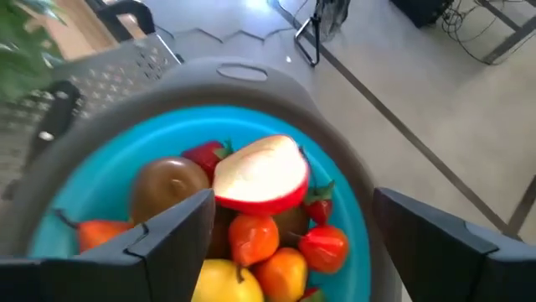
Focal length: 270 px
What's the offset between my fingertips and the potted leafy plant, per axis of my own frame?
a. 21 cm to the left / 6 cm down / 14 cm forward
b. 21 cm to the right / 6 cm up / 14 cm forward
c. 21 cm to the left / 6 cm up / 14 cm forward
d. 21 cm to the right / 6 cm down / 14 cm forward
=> c
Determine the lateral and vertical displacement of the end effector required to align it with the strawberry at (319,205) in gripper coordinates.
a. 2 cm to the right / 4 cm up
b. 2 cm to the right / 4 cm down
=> b
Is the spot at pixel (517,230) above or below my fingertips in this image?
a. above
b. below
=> b
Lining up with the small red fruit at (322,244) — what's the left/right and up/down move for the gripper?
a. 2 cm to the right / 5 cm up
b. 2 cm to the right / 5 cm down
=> b
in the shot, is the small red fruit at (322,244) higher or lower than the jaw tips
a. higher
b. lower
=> b
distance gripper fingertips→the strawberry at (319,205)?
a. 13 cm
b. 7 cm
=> b
